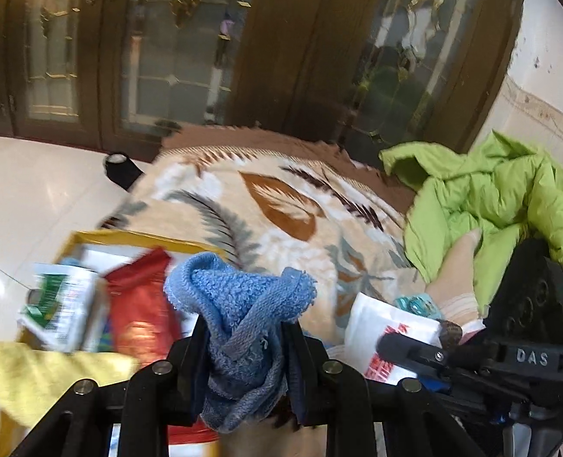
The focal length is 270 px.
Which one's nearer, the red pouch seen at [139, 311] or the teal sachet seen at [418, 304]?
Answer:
The red pouch
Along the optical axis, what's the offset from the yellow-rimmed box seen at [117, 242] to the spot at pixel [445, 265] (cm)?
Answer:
17.0 cm
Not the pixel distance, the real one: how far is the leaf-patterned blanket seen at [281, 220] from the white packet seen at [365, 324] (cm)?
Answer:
24.4 cm
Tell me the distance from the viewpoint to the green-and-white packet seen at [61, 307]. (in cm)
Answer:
16.4 cm
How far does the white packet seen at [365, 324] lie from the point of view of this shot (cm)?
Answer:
16.1 cm
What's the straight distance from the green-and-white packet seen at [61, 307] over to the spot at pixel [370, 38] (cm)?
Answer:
105.7 cm
